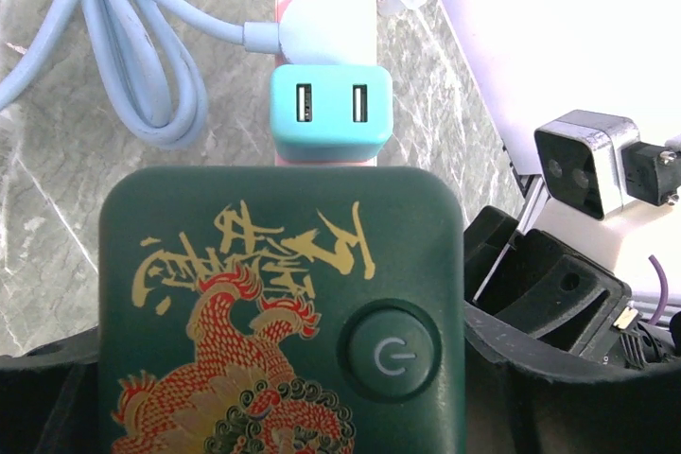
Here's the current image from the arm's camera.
Query: Is the teal USB adaptor located up or down from the power button, as seen in the picture?
Result: Up.
Query: From the camera's point of view, does the teal USB adaptor need to move closer or farther to get to the power button?
Result: Closer.
Query: Hey, quick question: would the power button be too wide for the gripper if the fingers open to 3cm? Yes or no?
Result: No.
